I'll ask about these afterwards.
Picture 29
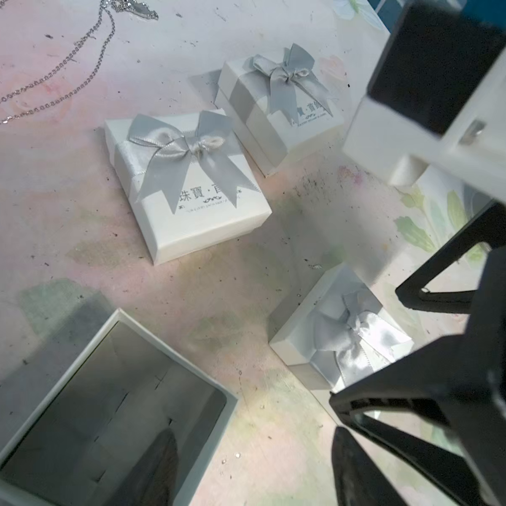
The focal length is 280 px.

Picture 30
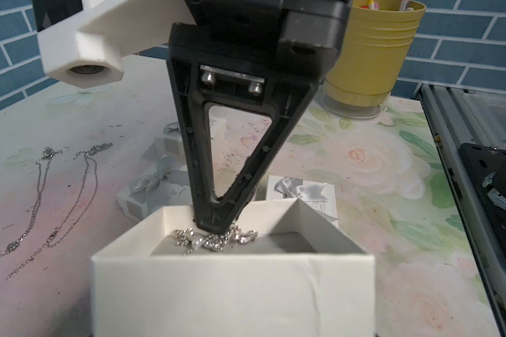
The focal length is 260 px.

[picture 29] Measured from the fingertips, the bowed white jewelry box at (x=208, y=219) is 10 cm away.
